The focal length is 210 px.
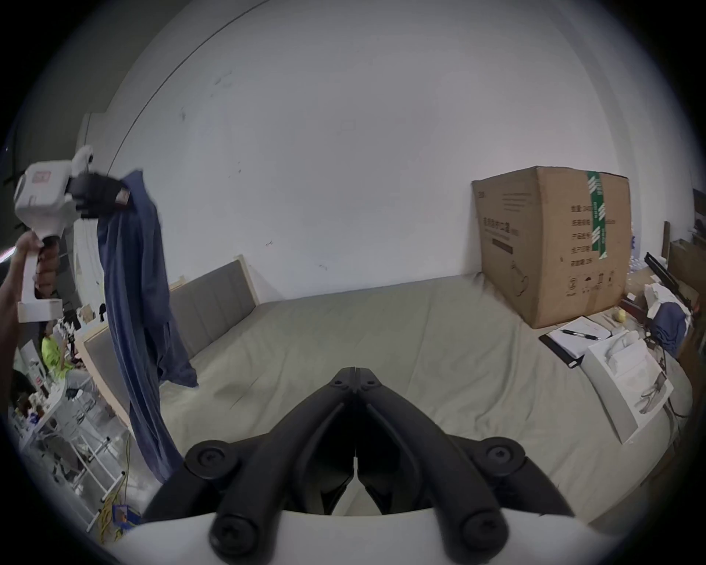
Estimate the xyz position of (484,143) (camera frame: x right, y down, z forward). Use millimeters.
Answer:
(700, -742, 802)

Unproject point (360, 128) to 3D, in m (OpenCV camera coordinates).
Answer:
(0.044, -0.828, 0.926)

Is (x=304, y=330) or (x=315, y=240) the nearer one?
(x=304, y=330)

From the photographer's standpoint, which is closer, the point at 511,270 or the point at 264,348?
the point at 511,270

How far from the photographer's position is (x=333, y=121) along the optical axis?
3.067 ft

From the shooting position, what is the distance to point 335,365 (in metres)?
0.621

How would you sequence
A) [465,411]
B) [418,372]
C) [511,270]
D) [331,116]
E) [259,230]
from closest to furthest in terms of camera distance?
[465,411], [418,372], [511,270], [331,116], [259,230]

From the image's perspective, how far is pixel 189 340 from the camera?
838 millimetres

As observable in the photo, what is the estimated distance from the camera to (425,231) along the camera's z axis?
1.058 meters

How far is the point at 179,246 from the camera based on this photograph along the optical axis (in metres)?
1.494

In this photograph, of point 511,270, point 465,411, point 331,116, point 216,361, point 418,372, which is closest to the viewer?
point 465,411

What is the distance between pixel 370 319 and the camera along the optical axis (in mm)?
852

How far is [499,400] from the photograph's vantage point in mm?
342

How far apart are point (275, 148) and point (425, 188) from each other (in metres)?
0.915

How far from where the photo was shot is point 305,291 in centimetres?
134.5

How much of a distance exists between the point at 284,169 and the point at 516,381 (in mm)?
1417

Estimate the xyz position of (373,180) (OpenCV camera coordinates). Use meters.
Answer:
(0.108, -0.546, 1.022)

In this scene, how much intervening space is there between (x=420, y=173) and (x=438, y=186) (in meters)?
0.119

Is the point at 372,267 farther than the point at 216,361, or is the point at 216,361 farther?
the point at 372,267

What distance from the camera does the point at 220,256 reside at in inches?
55.60

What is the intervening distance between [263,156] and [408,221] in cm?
97.5

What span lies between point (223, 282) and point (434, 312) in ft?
3.920

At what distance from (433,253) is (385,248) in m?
0.272
